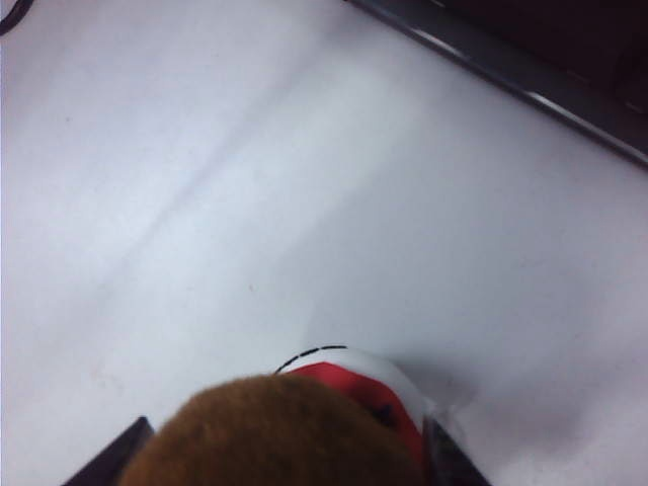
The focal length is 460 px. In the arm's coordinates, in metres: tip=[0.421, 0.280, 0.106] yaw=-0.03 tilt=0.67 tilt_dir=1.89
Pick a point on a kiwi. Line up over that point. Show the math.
Kiwi: at (274, 436)
Spot straight below the gripper: (286, 420)
Offset right in the image ≈ 0.007 m (measured in the arm's xy plane; from this camera angle, the point appears left of the landing spot)
Offset up in the image ≈ 0.004 m
Image right, in the arm's axes = (cos(yaw), sin(yaw)) = (cos(-0.03), sin(-0.03)) = (1.000, -0.030)
Image up, in the arm's axes = (-sin(yaw), cos(yaw)) = (0.030, 1.000)
Move = offset right · image right + offset up · image up = 0.007 · (1.000, -0.030) + 0.004 · (0.030, 1.000) = (0.007, 0.004) m
Target = tip + move = (0.421, 0.280) + (0.007, 0.004) = (0.428, 0.284) m
Distance to move = √(0.007² + 0.004²) = 0.008 m
Lined up before the move (within 0.02 m)? 0.008 < 0.02, so yes
